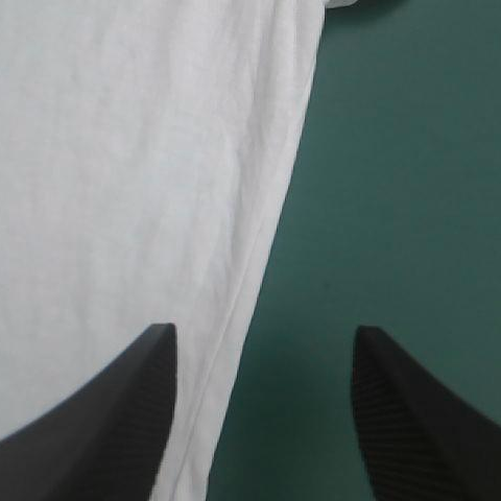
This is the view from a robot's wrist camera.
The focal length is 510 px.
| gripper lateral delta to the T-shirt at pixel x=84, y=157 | 9.8 cm left |
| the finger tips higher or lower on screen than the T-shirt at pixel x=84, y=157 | lower |
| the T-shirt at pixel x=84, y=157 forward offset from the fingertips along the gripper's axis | 17.7 cm |
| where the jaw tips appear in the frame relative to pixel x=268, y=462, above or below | above |
